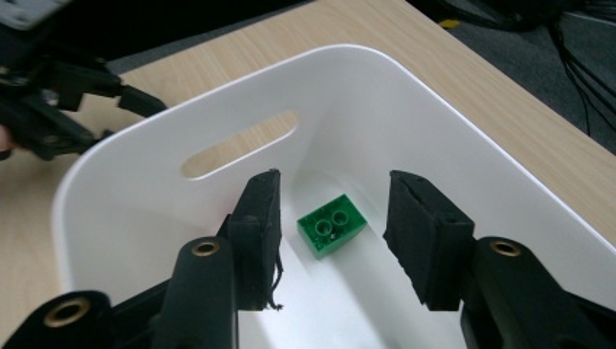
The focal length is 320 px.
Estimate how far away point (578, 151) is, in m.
0.324
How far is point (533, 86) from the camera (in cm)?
124.1
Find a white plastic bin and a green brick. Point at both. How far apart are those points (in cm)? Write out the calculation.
White plastic bin: at (379, 127), depth: about 21.0 cm
Green brick: at (330, 226), depth: about 25.0 cm
Difference across the image: about 7.8 cm
Depth difference = 25.0 - 21.0 = 4.0 cm
Total distance = sqrt(difference across the image^2 + depth difference^2) = sqrt(7.8^2 + 4.0^2) = 8.8 cm
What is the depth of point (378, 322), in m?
0.238
